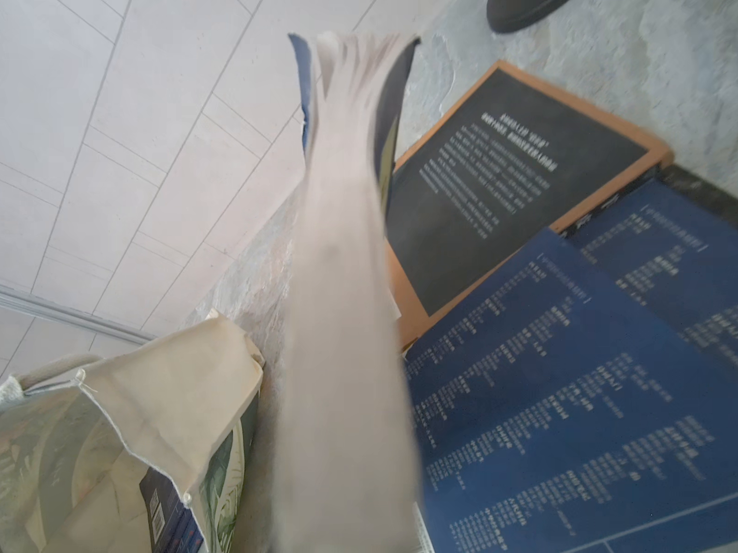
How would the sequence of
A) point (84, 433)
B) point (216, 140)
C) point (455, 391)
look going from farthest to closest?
point (216, 140), point (84, 433), point (455, 391)

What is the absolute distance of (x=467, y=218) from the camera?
22.9 cm

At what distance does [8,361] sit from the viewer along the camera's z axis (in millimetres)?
594

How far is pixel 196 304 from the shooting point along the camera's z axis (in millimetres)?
773

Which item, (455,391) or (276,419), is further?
(276,419)

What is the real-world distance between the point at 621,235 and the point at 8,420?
1.580ft

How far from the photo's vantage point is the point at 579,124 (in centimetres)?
20.3

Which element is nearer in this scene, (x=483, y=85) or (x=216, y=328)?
(x=483, y=85)

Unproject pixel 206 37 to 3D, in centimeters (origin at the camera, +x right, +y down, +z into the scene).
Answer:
(-24.0, -32.8, 44.3)

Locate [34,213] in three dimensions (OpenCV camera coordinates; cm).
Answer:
(-64.4, -11.4, 52.7)

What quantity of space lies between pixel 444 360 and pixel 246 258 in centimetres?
52.1

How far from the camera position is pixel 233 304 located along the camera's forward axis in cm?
57.5

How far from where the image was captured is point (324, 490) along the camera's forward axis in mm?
61

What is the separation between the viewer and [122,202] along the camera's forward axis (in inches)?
22.01

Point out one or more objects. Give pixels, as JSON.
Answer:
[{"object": "navy book", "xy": [347, 287]}]

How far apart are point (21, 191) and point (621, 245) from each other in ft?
2.743

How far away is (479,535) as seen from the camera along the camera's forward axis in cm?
15.0

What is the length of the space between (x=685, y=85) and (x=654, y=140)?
0.076 meters
